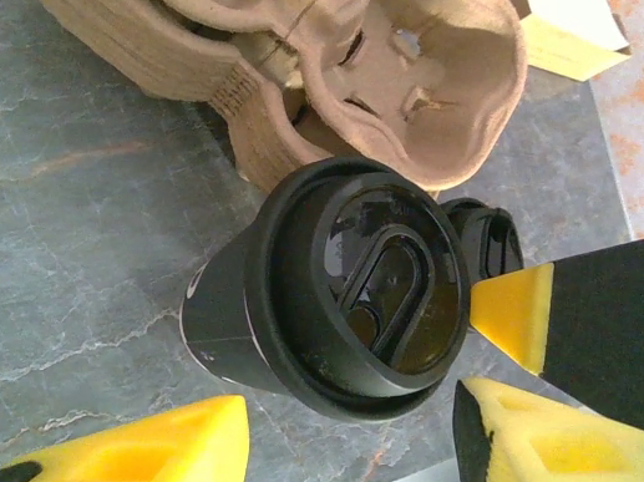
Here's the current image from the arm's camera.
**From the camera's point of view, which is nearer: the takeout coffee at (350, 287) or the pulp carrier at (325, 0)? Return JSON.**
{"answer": "takeout coffee"}

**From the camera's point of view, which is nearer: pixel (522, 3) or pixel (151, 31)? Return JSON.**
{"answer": "pixel (151, 31)"}

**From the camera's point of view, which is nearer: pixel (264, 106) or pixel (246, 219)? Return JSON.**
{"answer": "pixel (264, 106)"}

